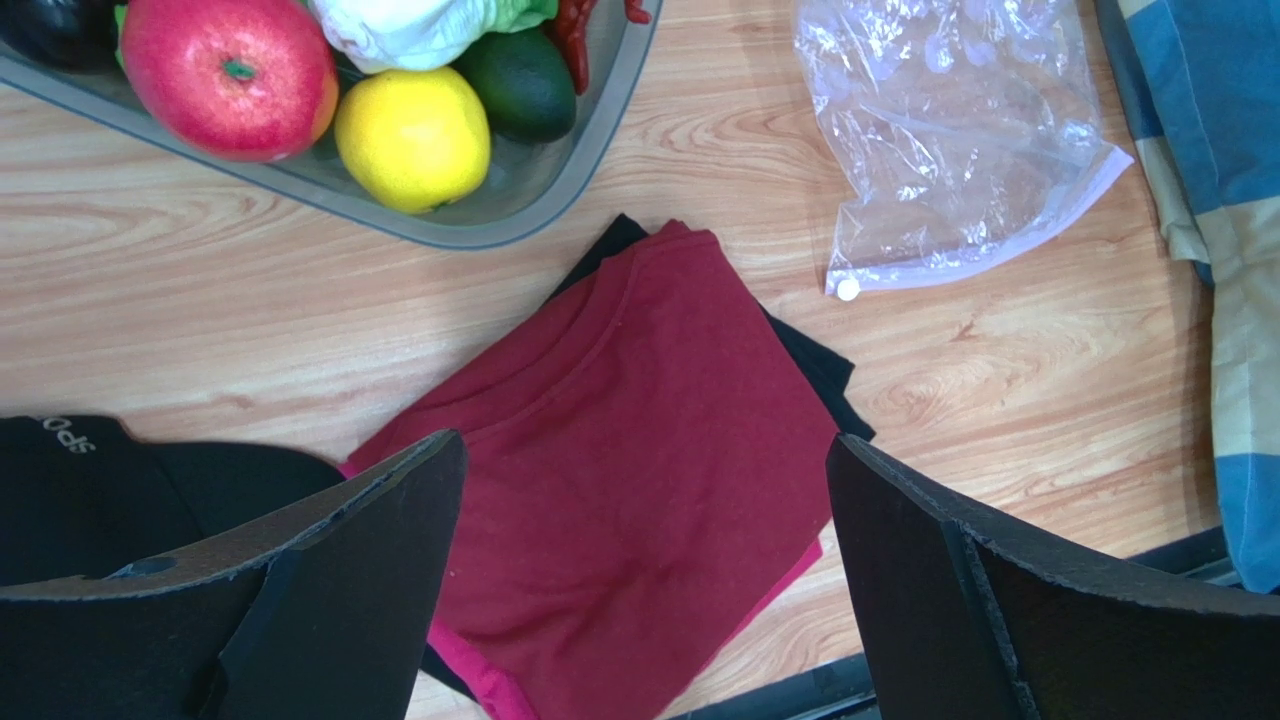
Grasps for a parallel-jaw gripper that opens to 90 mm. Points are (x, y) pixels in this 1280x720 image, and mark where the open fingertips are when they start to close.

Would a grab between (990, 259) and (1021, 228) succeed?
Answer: No

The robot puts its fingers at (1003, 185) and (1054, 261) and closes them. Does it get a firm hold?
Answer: Yes

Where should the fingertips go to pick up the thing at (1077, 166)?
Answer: [[1002, 211], [1032, 258]]

